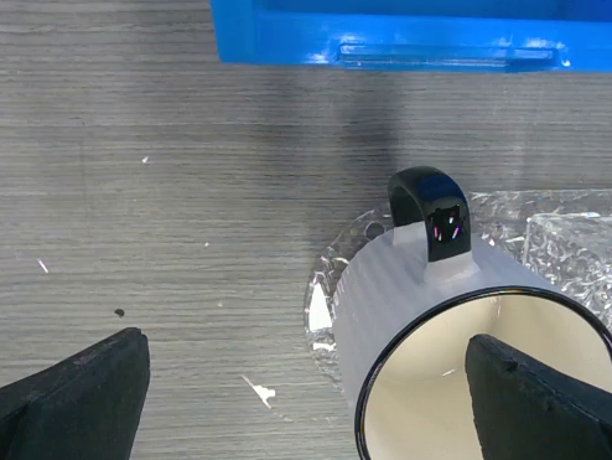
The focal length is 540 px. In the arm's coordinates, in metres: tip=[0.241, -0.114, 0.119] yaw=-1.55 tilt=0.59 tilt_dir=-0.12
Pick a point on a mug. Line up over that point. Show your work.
Mug: pixel (432, 290)
Going straight down, the gripper lands at: (288, 252)
Offset right in the picture ~ 0.040 m
Offset up in the picture ~ 0.009 m, after correcting for the viewing angle (in raw pixels, the point is below the landing spot)
Picture right, in the arm's axes = (cos(yaw), sin(yaw)) = (cos(-1.55), sin(-1.55)) = (0.021, -1.000)
Picture up, in the arm's axes = (-sin(yaw), cos(yaw)) = (1.000, 0.021)
Move = offset right * picture right + offset up * picture up = 0.040 * (0.021, -1.000) + 0.009 * (1.000, 0.021) = (0.010, -0.040) m
Target = tip + move = (0.241, -0.114) + (0.010, -0.040) = (0.251, -0.154) m
Length of the move = sqrt(0.010**2 + (-0.040)**2) = 0.041 m
Lined up to begin with (within 0.02 m)? 0.041 >= 0.02, so no
